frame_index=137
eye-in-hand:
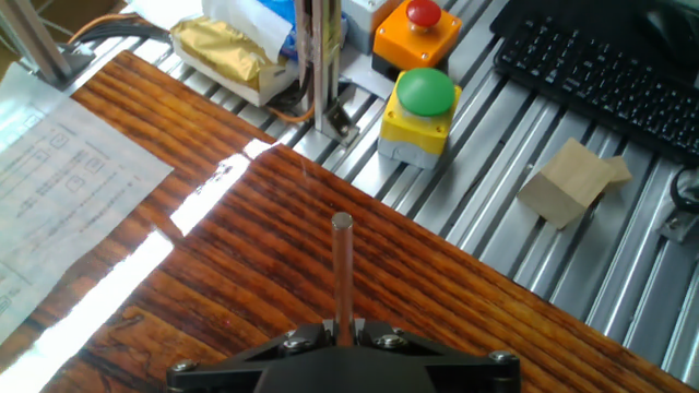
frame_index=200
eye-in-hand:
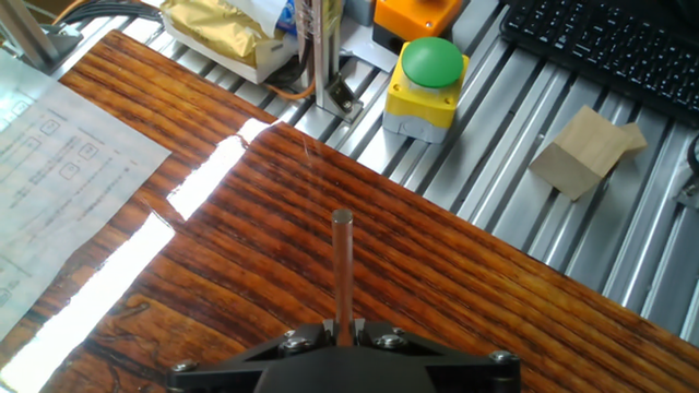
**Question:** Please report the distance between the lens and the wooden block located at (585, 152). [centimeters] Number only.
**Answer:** 47.8

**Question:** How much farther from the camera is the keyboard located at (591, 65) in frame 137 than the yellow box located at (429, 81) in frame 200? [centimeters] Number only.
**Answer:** 14.9

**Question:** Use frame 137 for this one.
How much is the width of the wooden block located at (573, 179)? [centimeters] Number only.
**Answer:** 5.4

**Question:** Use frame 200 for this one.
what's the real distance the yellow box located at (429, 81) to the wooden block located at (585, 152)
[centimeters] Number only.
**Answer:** 16.6

